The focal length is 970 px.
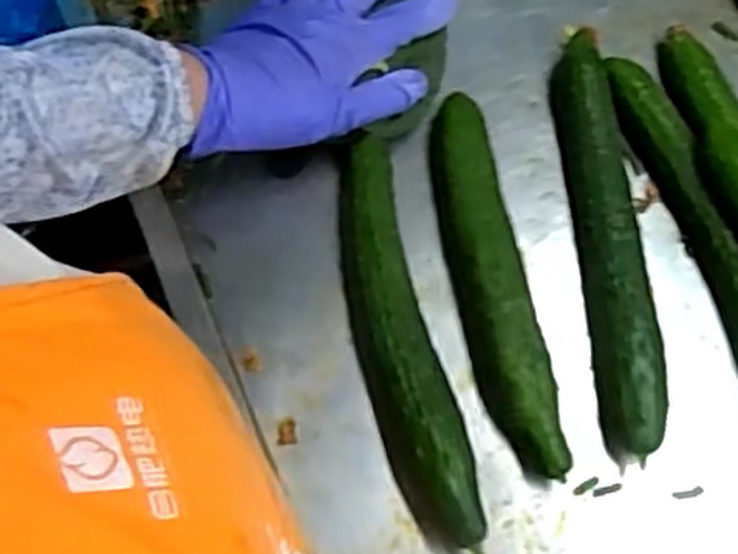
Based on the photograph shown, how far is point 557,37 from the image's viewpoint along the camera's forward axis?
0.639 metres

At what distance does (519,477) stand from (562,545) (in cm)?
4.5

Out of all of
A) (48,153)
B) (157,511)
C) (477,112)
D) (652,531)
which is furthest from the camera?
(477,112)

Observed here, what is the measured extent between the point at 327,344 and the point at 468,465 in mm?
118

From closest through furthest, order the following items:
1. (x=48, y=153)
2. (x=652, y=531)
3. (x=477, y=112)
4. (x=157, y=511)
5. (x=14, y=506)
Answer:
(x=14, y=506) → (x=157, y=511) → (x=48, y=153) → (x=652, y=531) → (x=477, y=112)

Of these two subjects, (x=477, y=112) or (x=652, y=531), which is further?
(x=477, y=112)

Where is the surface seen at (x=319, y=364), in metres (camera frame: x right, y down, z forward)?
(-0.030, 0.053, 0.586)

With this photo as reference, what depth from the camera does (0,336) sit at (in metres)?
0.254

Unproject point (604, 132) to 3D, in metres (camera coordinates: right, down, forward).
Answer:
(0.144, -0.089, 0.589)

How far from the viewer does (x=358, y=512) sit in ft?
1.827

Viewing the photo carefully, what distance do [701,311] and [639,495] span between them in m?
0.122

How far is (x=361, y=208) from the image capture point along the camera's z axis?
579mm

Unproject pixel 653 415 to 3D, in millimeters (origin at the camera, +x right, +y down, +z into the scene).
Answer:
(159, 77, 535)

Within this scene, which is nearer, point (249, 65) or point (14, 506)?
point (14, 506)

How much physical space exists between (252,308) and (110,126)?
14.9cm

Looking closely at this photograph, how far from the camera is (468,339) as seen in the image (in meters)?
0.562

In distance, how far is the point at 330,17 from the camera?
58.5 cm

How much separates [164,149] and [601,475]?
1.007ft

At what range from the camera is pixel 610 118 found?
23.20 inches

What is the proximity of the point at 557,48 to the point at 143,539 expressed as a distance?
0.480 metres

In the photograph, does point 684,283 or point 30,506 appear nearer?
point 30,506

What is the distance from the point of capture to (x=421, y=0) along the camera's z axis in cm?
61.3

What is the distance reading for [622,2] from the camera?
25.92 inches
